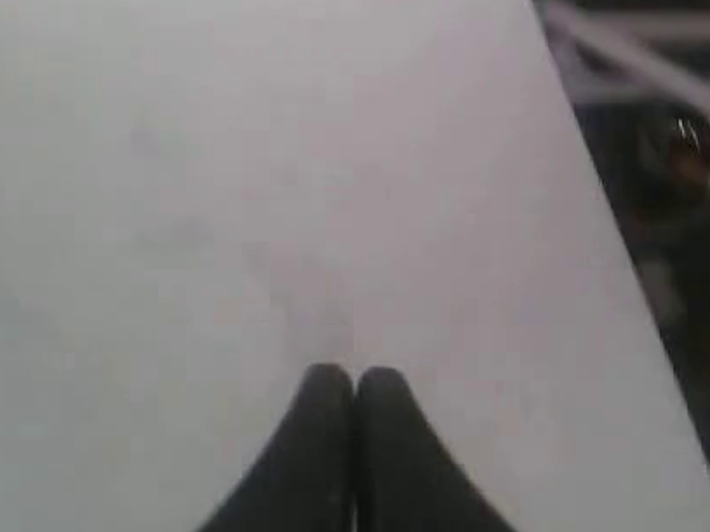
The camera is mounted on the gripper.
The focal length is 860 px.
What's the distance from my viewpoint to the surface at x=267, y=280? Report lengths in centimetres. 33 cm from the camera.
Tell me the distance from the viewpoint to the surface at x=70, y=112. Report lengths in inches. 14 in.
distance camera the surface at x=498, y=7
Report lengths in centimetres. The surface at x=498, y=7 sits about 44 cm away.
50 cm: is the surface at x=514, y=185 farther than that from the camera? No.
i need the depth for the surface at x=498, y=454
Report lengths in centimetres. 32 cm from the camera.
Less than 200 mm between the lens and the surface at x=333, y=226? No.
